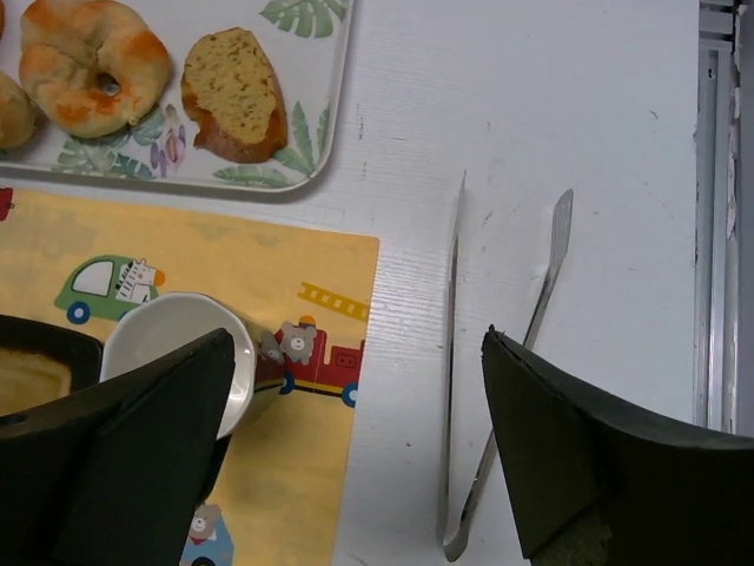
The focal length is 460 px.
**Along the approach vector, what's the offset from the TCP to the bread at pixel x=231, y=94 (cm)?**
26 centimetres

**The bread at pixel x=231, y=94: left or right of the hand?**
Left

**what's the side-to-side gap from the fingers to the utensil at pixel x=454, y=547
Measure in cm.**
Right by 6 centimetres

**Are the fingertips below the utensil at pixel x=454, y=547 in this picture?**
No

